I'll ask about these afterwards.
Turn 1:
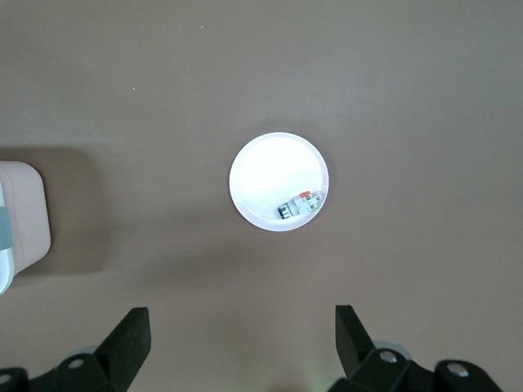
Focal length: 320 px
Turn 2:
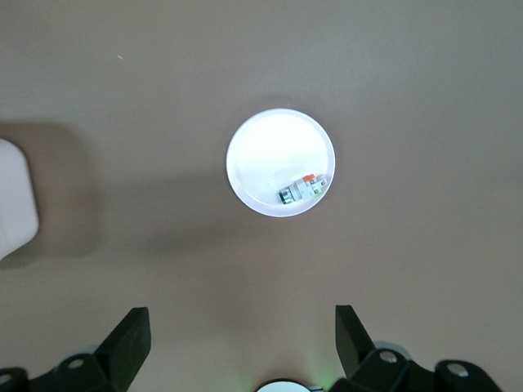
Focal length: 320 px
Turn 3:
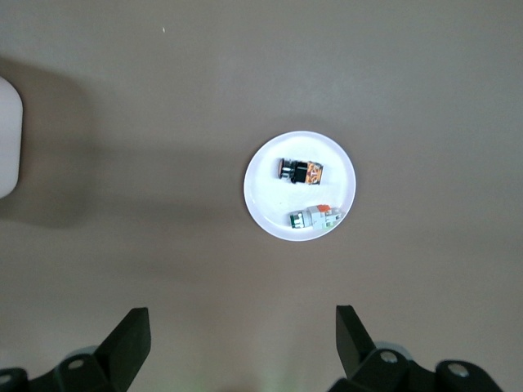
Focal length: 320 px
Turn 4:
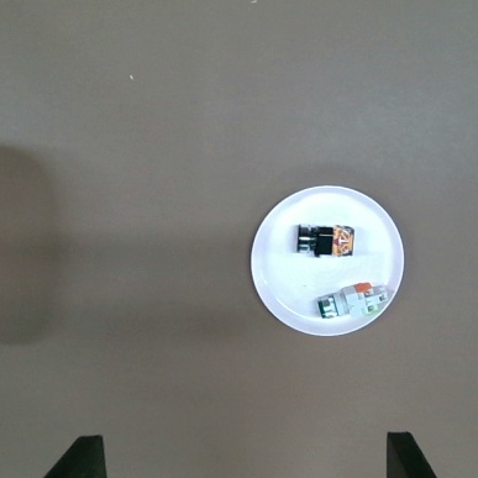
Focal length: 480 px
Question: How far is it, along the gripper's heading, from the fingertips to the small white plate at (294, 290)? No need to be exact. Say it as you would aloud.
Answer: Forty-four centimetres

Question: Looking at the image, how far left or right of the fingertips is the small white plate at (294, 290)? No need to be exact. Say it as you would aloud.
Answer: Right four centimetres

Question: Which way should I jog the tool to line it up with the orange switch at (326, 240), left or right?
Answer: Right

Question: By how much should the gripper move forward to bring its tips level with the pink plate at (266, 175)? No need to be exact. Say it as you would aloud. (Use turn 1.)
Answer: Forty-four centimetres

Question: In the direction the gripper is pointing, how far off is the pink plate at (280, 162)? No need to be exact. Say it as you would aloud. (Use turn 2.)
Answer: Forty centimetres

